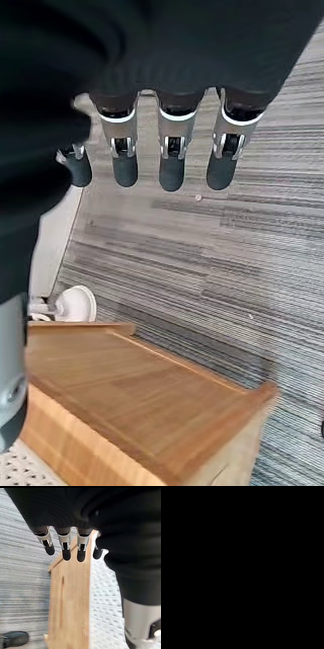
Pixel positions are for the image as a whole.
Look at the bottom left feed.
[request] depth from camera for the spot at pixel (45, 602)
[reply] 22.3 in
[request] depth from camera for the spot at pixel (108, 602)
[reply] 8.3 in
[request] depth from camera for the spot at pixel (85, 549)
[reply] 7.0 in
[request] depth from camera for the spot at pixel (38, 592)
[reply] 22.1 in
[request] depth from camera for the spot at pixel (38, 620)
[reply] 21.1 in
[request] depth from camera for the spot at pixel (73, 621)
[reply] 12.6 in
